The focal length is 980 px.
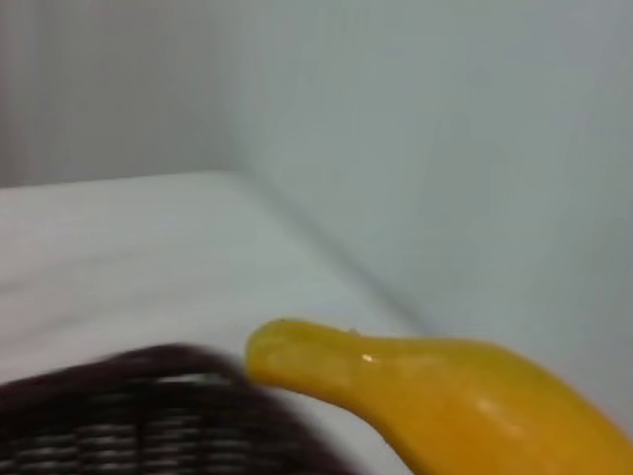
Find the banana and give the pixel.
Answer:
[501,454]

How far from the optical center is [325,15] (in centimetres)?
64.4

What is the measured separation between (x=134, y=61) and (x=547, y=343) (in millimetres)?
555

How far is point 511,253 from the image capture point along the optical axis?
533 mm

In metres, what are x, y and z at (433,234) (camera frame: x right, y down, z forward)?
(0.070, -0.002, 0.592)

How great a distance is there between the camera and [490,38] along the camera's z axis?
1.673 ft

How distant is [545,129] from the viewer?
0.49 m

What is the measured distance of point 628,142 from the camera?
0.44m

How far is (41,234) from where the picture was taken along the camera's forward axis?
2.203ft

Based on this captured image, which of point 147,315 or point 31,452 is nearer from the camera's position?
point 31,452

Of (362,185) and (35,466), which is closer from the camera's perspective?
(35,466)

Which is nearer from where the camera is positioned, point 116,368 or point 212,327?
point 116,368

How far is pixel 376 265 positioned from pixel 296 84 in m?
0.14

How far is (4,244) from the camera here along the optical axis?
2.146ft

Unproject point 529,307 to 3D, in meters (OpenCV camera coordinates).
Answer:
(0.115, 0.038, 0.530)

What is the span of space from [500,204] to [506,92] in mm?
63

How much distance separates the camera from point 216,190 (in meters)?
0.77

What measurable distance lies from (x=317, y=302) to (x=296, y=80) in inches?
6.56
